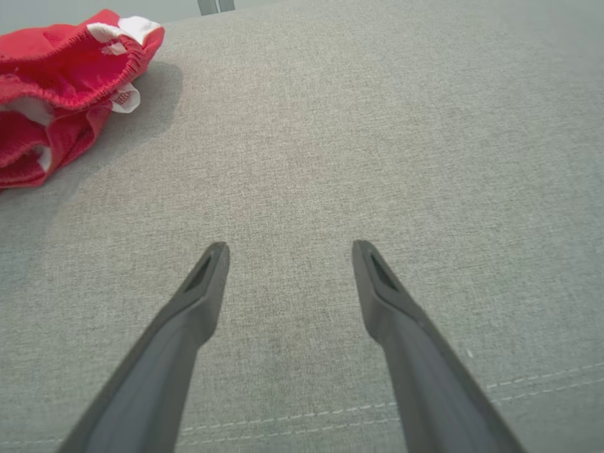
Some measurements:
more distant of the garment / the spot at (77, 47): the spot at (77, 47)
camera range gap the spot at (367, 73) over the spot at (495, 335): 9.7 cm
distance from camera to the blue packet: not in view
